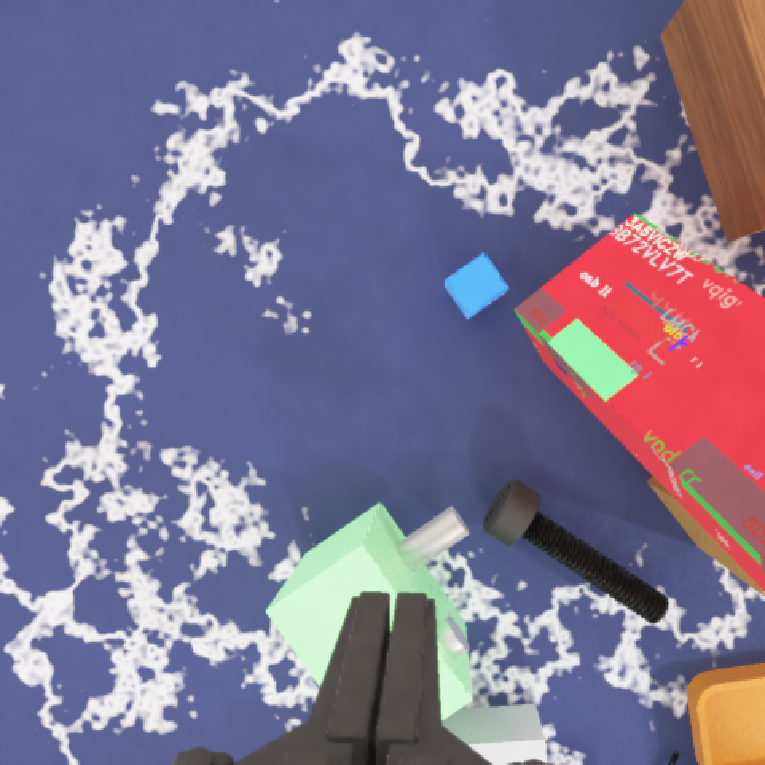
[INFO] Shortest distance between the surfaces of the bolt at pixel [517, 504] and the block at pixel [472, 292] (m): 0.082
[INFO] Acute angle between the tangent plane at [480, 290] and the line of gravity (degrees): 90
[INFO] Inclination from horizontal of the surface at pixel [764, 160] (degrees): 90
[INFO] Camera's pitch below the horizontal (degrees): 84
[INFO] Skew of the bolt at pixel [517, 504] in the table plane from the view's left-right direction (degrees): 34
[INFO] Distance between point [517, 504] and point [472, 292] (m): 0.101
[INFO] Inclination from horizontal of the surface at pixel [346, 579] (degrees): 0
